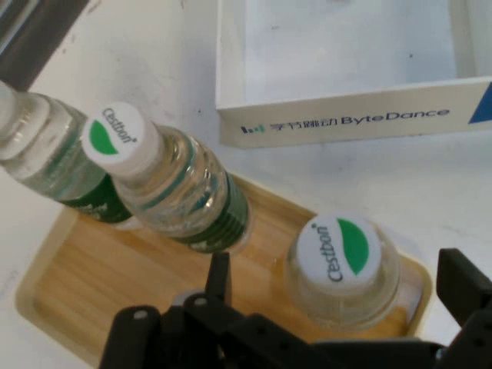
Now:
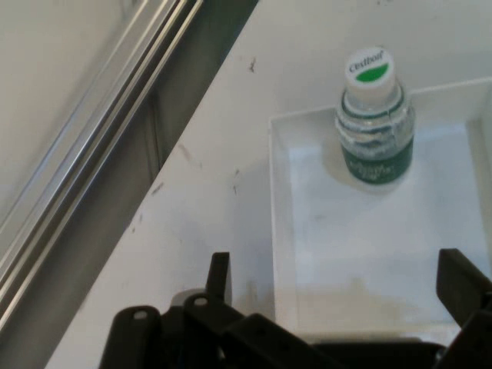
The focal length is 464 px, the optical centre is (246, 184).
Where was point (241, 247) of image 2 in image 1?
[186, 63]
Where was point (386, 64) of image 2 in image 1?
out of view
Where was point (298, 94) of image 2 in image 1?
out of view
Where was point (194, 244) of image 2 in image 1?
[134, 63]
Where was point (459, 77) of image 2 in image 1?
out of view
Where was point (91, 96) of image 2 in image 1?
out of view
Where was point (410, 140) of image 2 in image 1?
out of view
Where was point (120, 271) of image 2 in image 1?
[48, 94]
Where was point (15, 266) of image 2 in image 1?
out of view
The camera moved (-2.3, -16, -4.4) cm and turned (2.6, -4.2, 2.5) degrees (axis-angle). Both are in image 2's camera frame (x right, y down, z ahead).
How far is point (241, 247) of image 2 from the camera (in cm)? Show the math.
Match in image 1: (186, 63)
Lens distortion: small
Without the rotation = (186, 63) rotated by (-2.6, 4.2, -2.5) degrees = (216, 88)
Parallax in y = 88 − 247 = -159 px
Pixels from centre = 88 − 184 = -96 px
Depth = (focal length × move down − pixels from centre × move ahead) / parallax = (464 × (-16) − (-96) × (-4.4)) / (-159) = (-7424 − 422.4) / (-159) = -7846.4 / (-159) = 49.3 cm
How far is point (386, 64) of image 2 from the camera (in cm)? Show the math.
Match in image 1: out of view, so can't triangulate
Estimated depth ≈ 30.1 cm
